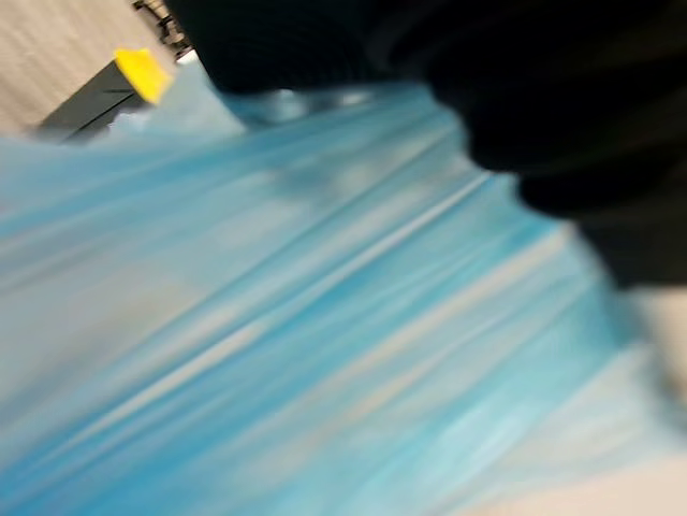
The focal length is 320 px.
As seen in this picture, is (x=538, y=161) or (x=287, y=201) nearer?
(x=538, y=161)

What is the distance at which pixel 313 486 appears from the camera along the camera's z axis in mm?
175

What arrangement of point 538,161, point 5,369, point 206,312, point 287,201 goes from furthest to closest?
point 287,201 → point 206,312 → point 5,369 → point 538,161

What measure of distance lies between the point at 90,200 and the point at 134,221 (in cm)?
1.7

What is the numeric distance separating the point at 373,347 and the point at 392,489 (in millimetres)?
85

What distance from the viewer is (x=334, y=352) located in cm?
18.6

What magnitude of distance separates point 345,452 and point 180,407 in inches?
3.70

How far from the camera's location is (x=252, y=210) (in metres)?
0.18

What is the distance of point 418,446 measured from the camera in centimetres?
20.2

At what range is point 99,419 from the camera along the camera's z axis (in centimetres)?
12.6

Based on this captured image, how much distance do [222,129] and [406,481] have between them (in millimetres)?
230

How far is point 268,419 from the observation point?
0.17 m

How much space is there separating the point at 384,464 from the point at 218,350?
119mm

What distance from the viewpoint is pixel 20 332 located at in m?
0.12

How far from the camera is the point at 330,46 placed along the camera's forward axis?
0.10 metres

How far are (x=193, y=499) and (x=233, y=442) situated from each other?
0.03m

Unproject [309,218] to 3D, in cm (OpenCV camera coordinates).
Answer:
(-2.6, -2.9, 18.9)

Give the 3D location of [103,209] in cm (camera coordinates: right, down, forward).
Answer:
(-10.0, -2.3, 13.0)

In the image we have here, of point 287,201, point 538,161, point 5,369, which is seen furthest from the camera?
point 287,201

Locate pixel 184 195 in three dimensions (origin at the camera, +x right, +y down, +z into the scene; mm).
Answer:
(-85, -36, 162)

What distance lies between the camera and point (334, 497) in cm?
17.9

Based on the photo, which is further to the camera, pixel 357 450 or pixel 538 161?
pixel 357 450

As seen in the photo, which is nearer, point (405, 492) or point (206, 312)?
point (206, 312)
